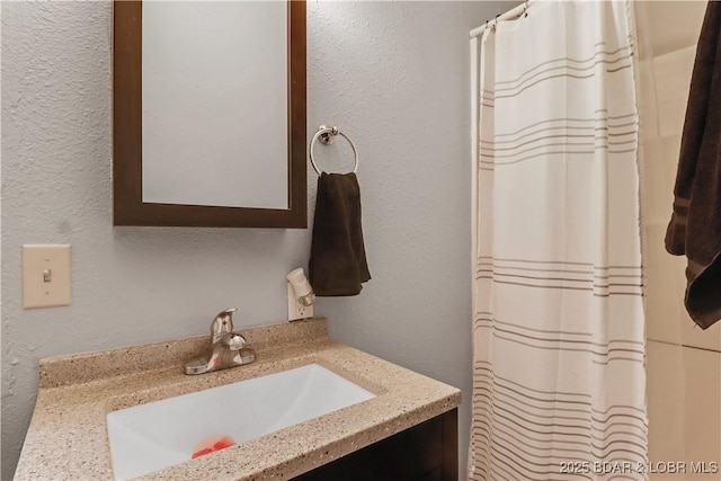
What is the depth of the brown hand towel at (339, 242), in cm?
93.5
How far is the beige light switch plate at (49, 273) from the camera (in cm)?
66.7
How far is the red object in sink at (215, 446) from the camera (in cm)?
69.0
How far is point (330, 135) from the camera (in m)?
1.007
